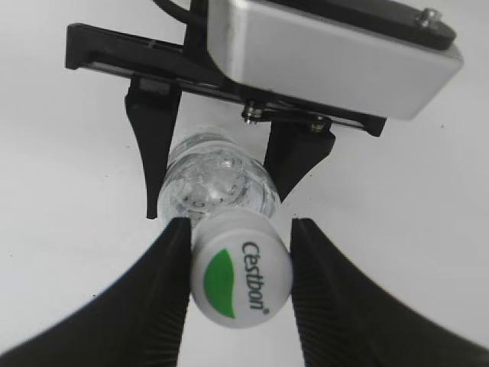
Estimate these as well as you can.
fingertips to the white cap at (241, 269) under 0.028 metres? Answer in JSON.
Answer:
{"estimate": true}
